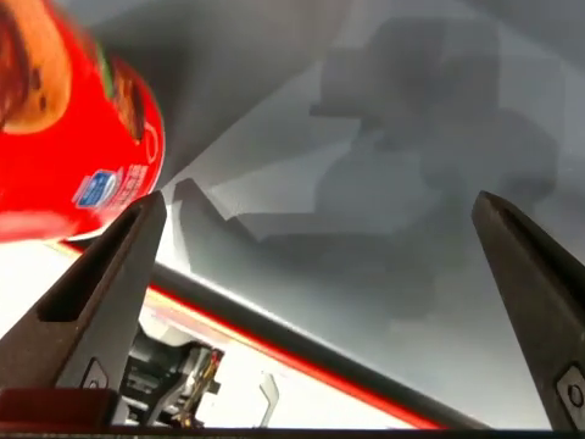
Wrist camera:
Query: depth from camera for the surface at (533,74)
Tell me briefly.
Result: Maybe 15.3 cm.
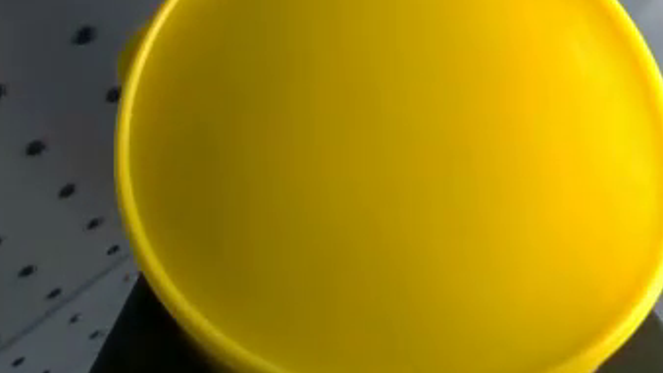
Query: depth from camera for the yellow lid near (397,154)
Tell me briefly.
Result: Maybe 7.3 cm.
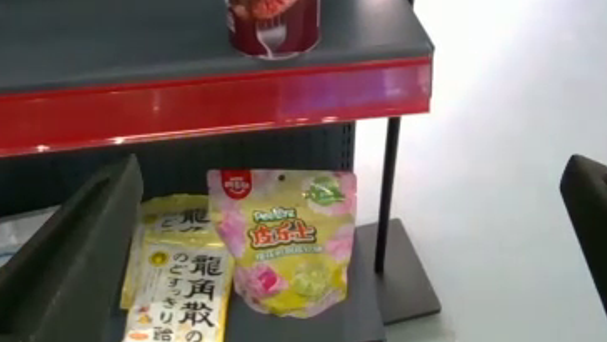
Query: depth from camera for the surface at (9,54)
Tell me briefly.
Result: Maybe 40.0 cm.
